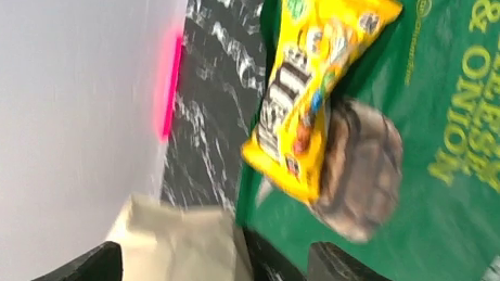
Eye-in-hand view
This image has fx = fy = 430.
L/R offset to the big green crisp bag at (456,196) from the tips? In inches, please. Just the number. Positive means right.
4.0
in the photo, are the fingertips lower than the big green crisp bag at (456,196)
yes
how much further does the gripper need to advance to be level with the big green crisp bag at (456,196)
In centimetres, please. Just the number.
3.2
